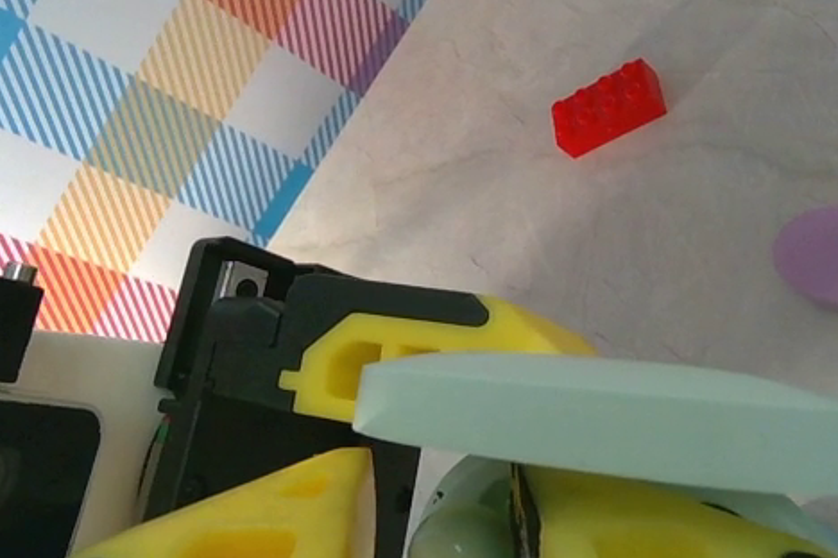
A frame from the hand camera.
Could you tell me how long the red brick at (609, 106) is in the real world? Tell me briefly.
Somewhere around 3 in.
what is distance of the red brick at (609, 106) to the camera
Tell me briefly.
I'd estimate 16 in.
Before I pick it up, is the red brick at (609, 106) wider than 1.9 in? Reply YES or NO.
NO
